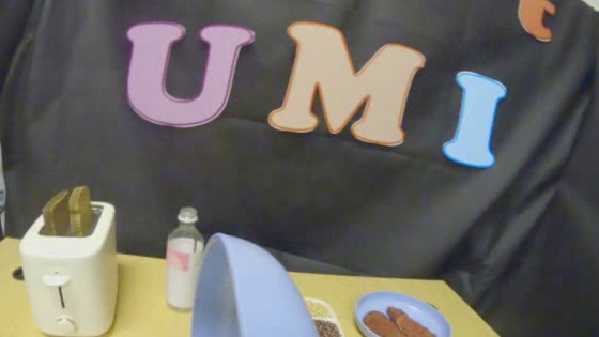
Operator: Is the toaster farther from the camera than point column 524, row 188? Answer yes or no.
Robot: No
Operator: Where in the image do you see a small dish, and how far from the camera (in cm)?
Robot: column 402, row 323, 62 centimeters
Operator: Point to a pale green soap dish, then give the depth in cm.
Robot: Not visible
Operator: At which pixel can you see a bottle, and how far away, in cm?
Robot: column 184, row 262, 54 centimeters
